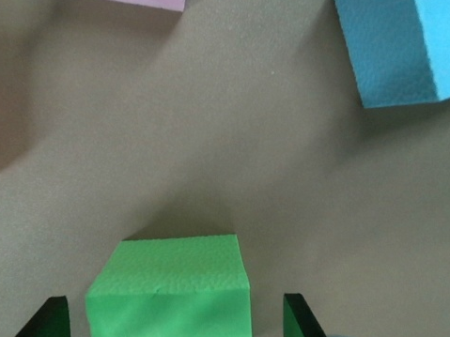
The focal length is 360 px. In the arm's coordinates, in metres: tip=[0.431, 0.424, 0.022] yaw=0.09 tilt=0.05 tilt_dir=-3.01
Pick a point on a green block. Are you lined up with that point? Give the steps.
Green block: pixel (168, 317)
Spot straight below the gripper: (176, 300)
Gap right in the picture: about 0.002 m
Gap up in the picture: about 0.011 m (measured parallel to the ground, though from here the point appears below the landing spot)
Picture right, in the arm's axes = (cos(yaw), sin(yaw)) = (cos(0.09), sin(0.09)) = (0.996, 0.090)
Picture up, in the arm's axes = (-sin(yaw), cos(yaw)) = (-0.090, 0.996)
Move = gap right * picture right + gap up * picture up = 0.002 * (0.996, 0.090) + 0.011 * (-0.090, 0.996) = (0.001, 0.011) m
Target = tip + move = (0.431, 0.424) + (0.001, 0.011) = (0.432, 0.435) m
Length of the move = sqrt(0.001^2 + 0.011^2) = 0.011 m
Lined up (within 0.02 m)? 0.011 < 0.02, so yes
